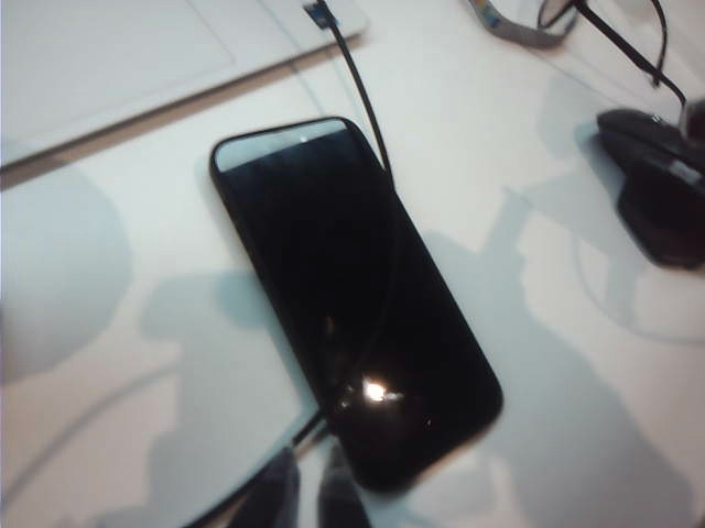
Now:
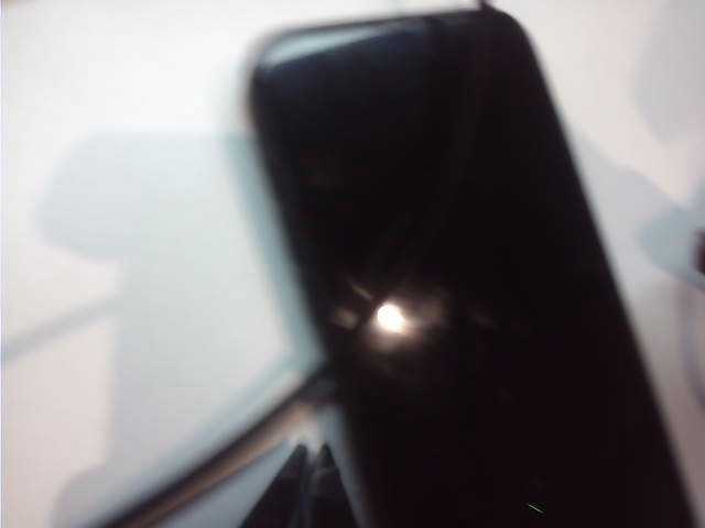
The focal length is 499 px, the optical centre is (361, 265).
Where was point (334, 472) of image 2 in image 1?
on the gripper
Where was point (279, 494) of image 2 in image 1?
on the gripper
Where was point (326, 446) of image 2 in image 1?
on the gripper
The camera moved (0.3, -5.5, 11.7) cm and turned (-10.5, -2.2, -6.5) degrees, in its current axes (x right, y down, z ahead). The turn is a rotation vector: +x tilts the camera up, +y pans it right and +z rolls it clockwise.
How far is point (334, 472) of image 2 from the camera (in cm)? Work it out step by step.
Match in image 1: it moves with the camera, so can't triangulate
Estimated depth ~ 8.7 cm
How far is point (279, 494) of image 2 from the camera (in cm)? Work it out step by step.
Match in image 1: it moves with the camera, so can't triangulate
Estimated depth ~ 8.2 cm
